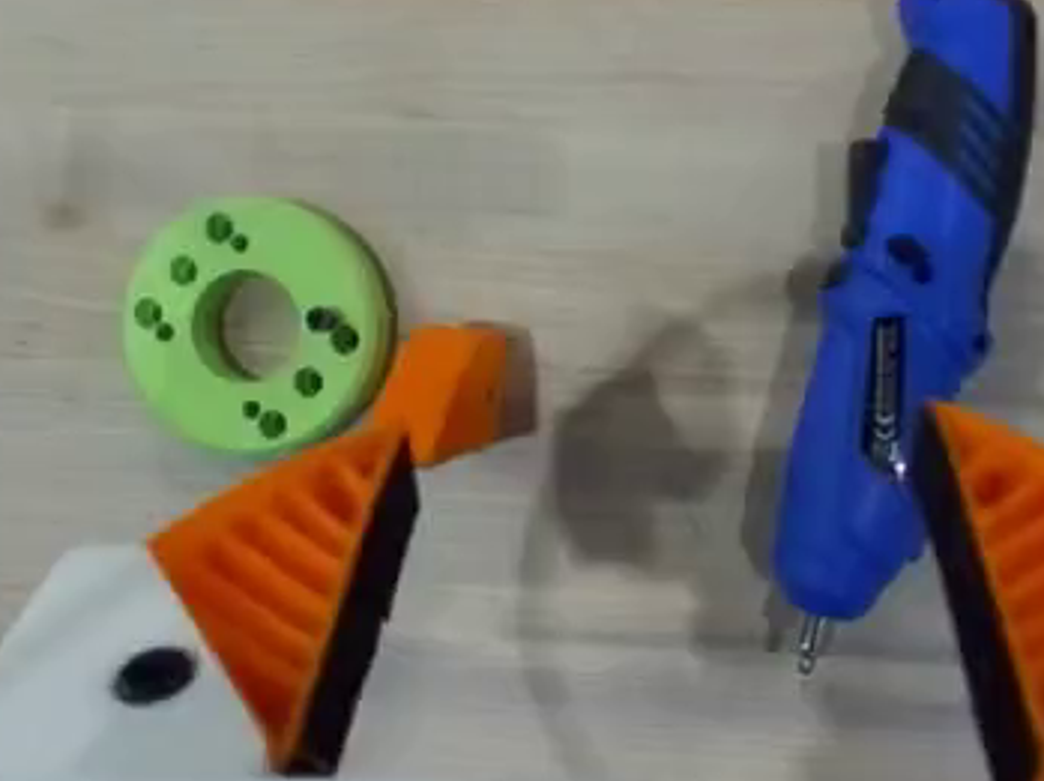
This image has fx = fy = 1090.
How wide is the green disc at [237, 237], so I know how far to open the claw? I need it in cm. Roughly is fine.
9
Report the depth value at the green disc at [237, 237]. I need it in cm. Roughly is fine.
37
